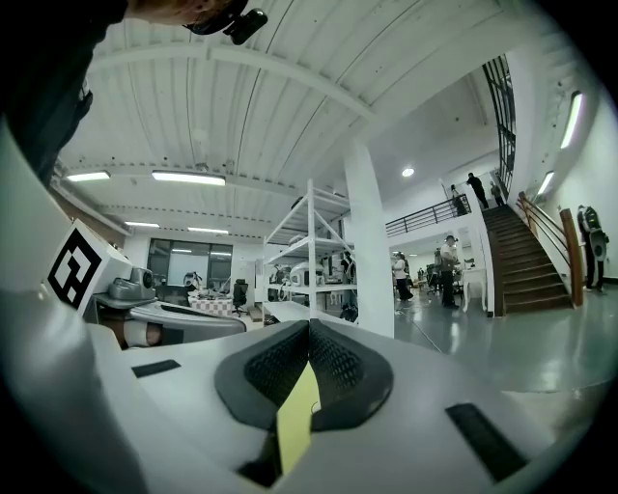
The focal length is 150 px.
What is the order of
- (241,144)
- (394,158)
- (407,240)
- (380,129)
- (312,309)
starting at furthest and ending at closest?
(407,240), (394,158), (241,144), (380,129), (312,309)

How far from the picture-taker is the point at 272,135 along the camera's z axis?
1.595m

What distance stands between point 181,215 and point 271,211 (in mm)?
2774

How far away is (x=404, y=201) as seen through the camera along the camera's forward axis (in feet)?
19.261

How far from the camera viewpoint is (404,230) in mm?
5860

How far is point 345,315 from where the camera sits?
1.756m

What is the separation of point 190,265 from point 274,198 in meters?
4.225

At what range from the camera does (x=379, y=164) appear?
4723 mm

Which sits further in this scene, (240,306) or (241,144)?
(240,306)

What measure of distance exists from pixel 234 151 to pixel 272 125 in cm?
73.5

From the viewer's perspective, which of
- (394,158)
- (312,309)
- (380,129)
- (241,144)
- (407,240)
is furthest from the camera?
(407,240)

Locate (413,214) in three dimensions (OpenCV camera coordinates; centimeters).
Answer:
(445.7, -144.1, 542.1)

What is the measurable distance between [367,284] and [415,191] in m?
6.596

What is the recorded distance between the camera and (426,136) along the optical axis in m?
3.283

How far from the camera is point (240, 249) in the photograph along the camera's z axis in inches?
203.50

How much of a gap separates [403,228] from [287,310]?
242.90 inches

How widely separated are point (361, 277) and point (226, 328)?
1236mm

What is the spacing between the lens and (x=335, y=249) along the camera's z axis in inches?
63.75

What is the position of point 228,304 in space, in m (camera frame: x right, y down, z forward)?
(-1.259, 0.872, 2.022)

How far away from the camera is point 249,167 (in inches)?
84.22

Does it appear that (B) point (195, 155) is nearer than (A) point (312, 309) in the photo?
No

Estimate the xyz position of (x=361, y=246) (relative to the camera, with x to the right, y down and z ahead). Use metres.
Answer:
(0.461, -0.015, 1.255)

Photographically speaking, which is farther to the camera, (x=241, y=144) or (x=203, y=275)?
(x=203, y=275)
